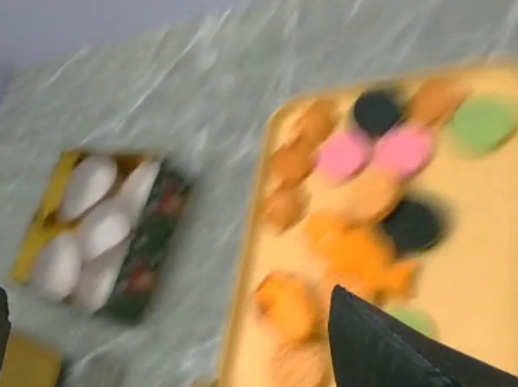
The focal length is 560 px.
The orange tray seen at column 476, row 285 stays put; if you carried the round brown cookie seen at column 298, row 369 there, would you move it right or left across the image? right
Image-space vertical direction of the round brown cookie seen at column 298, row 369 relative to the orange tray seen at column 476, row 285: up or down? down
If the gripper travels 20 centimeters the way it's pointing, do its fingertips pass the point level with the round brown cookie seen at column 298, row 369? Yes.
